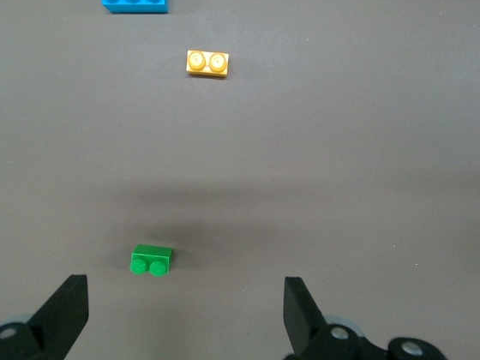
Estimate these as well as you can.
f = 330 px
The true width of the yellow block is 33 mm.
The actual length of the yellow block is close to 59 mm.
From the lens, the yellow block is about 491 mm away.
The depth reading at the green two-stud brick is 543 mm.
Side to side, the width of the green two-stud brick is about 65 mm.
